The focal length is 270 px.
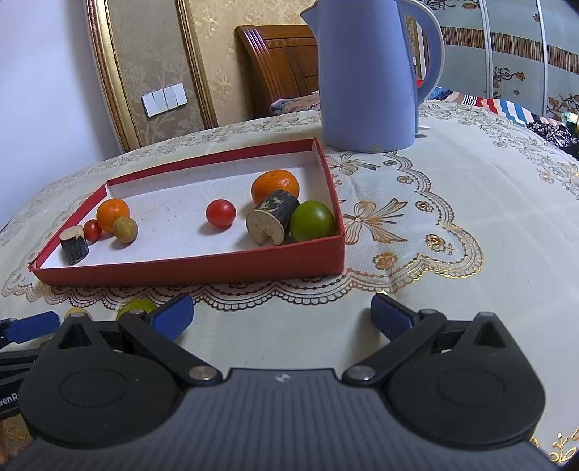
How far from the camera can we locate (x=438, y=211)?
0.218 metres

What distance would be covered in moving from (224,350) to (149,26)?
1123mm

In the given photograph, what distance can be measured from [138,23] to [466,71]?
3.387 meters

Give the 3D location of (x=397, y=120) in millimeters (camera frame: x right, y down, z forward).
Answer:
(160, -150, 327)

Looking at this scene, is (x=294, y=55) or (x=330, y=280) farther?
(x=294, y=55)

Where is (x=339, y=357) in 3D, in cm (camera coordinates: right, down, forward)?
(3.1, 6.9, 13.2)

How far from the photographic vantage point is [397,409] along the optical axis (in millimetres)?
42

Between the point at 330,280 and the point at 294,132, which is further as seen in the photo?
the point at 294,132

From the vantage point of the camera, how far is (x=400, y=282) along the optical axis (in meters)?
0.164

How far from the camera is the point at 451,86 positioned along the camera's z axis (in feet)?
8.327

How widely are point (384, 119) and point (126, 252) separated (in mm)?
354

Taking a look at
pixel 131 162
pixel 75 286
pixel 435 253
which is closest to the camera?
pixel 435 253

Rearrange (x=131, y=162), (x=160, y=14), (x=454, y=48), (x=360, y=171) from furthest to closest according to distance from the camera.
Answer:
(x=454, y=48) → (x=160, y=14) → (x=131, y=162) → (x=360, y=171)

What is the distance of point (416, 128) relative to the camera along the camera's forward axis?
365mm

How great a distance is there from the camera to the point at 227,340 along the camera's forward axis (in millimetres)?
153

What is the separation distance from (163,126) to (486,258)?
42.34 inches

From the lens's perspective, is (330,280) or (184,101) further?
(184,101)

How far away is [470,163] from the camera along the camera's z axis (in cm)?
28.3

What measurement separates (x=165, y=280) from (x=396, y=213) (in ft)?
0.655

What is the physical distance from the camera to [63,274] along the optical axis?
0.191m

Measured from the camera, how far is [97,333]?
0.065 meters

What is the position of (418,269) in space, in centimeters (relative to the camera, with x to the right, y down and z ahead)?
(9.5, 2.8, 16.9)

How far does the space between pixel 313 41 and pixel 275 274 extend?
1.500m
